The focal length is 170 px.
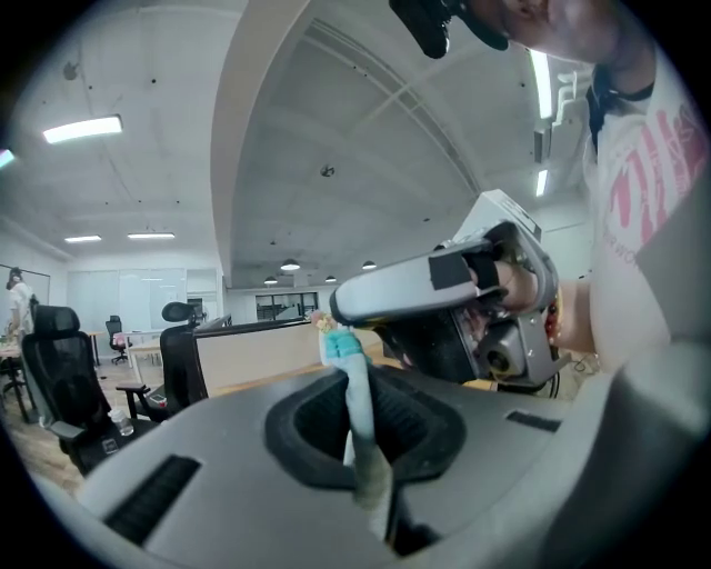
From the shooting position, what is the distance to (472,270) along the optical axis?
92 mm

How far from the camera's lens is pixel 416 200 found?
13.114ft

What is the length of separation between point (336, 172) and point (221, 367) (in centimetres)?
333.6

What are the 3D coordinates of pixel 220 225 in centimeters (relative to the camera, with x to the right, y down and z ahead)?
(-168.7, -69.4, 169.4)

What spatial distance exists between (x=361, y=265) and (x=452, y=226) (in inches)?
130.23

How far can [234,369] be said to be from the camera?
0.60 metres

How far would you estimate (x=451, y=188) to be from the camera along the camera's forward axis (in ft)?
11.71

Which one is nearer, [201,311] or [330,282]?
[201,311]

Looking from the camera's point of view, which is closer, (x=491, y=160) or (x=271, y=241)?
(x=491, y=160)

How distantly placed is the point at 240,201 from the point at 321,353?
3.72 m

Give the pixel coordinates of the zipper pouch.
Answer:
(343, 353)

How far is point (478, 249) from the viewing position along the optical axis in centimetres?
9.0

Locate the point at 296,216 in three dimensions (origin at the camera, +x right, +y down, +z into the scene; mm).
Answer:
(-1494, -1617, 3900)

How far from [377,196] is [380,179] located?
0.54 meters

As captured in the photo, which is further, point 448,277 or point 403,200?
point 403,200

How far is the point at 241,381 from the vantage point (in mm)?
608

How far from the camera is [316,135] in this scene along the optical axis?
2.01 metres

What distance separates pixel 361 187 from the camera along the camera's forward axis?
10.928ft
